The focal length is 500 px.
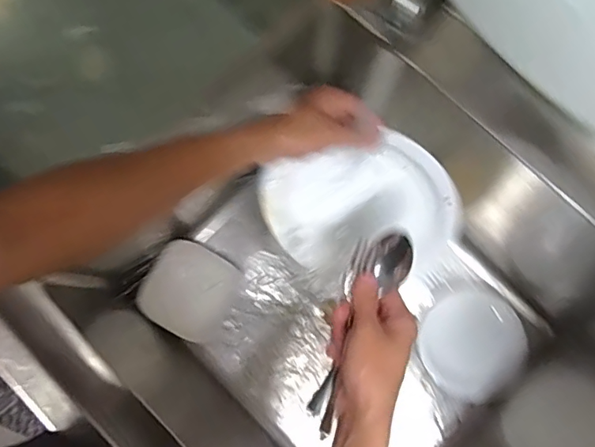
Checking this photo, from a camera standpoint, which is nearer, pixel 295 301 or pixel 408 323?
pixel 408 323

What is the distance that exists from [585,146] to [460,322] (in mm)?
375

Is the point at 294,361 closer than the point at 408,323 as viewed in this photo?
No

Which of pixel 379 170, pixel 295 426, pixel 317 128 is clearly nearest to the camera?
pixel 317 128

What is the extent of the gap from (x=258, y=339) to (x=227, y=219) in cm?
22.9

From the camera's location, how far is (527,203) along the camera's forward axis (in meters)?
0.89

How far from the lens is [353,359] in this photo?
1.389 feet

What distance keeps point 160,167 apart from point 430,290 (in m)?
0.62

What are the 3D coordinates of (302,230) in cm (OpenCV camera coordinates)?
(0.6, 0.9, 62.6)

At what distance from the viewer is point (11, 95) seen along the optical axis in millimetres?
627

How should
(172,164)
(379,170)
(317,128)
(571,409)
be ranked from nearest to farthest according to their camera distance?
(172,164) → (317,128) → (379,170) → (571,409)

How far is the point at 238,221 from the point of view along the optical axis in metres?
0.93

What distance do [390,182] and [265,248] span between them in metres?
0.40

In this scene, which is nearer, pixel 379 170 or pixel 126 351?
pixel 379 170

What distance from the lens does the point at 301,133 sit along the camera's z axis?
1.642 ft

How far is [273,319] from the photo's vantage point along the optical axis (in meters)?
0.92

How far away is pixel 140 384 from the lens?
818 mm

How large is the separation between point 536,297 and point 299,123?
0.64 meters

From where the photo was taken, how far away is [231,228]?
3.036ft

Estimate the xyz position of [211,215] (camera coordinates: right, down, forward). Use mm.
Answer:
(-160, -15, 926)

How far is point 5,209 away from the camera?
0.36 m

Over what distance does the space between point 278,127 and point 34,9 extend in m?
0.59

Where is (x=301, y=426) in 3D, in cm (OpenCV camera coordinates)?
(0.7, 35.4, 86.8)
